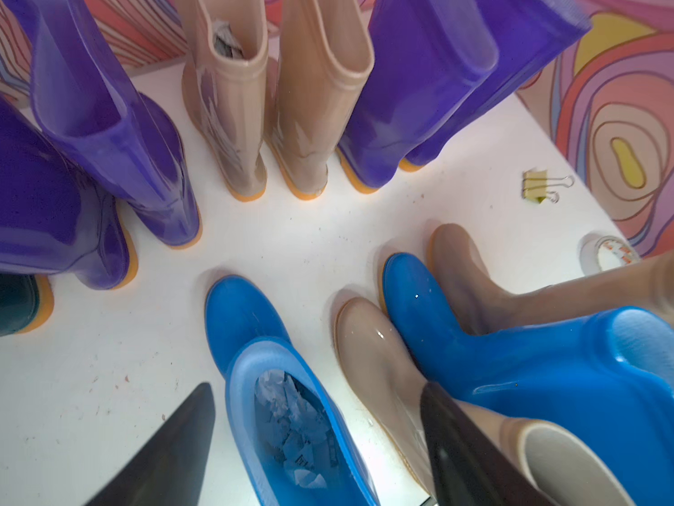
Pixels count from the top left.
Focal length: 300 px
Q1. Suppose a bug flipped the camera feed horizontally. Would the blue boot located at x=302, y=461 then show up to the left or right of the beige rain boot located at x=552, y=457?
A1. right

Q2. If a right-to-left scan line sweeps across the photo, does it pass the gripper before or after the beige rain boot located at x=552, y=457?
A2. after

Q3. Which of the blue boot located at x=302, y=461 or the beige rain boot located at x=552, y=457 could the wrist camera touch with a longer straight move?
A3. the blue boot

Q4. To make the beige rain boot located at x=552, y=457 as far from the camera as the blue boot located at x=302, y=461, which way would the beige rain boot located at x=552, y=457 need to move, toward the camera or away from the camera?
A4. away from the camera

